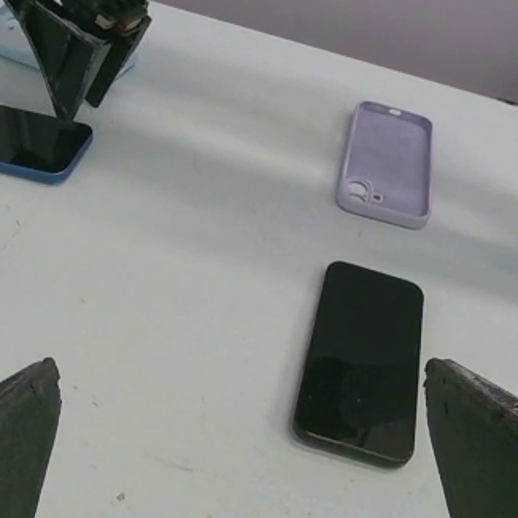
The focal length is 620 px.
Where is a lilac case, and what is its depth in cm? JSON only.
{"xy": [386, 170], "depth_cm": 52.8}
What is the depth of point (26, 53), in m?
0.566
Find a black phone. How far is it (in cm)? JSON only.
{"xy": [361, 372], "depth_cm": 38.3}
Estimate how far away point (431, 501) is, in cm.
34.3
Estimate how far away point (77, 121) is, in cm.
51.9
